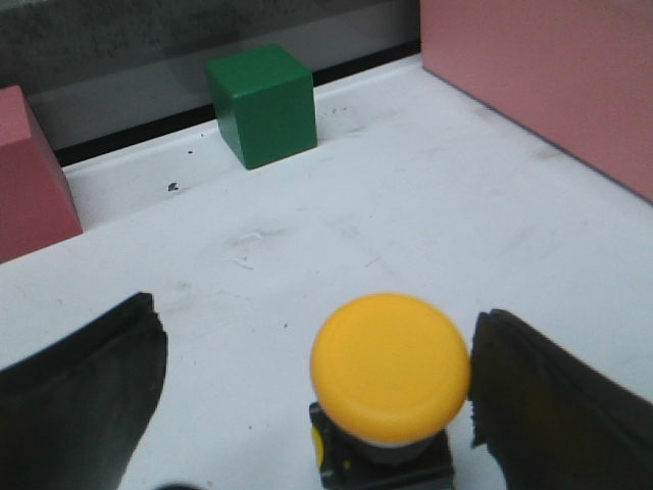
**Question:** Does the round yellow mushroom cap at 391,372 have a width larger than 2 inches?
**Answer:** nope

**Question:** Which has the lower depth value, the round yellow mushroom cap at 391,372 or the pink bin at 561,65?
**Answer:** the round yellow mushroom cap

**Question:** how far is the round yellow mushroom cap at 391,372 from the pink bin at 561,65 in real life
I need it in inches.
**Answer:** about 8.4 inches

